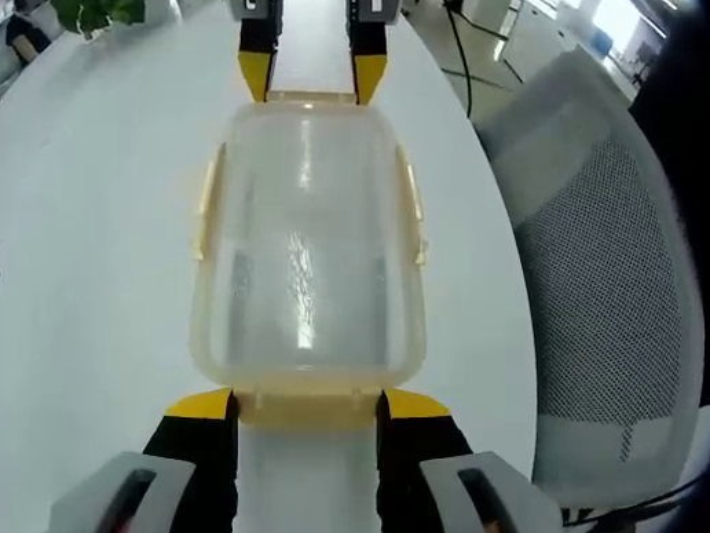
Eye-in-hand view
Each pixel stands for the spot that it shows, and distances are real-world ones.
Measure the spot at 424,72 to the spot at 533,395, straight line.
The distance of the spot at 424,72 from the spot at 533,395 is about 42.5 centimeters.
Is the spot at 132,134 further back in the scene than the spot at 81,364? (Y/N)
Y
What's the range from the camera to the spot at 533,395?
The range from the camera to the spot at 533,395 is 20.8 centimeters.
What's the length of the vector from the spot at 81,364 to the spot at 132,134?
The spot at 81,364 and the spot at 132,134 sit about 25.8 centimeters from each other.
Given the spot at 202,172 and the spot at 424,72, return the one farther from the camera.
Of the spot at 202,172 and the spot at 424,72, the one farther from the camera is the spot at 424,72.
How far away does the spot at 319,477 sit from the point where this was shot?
The camera is separated from the spot at 319,477 by 16.5 centimeters.
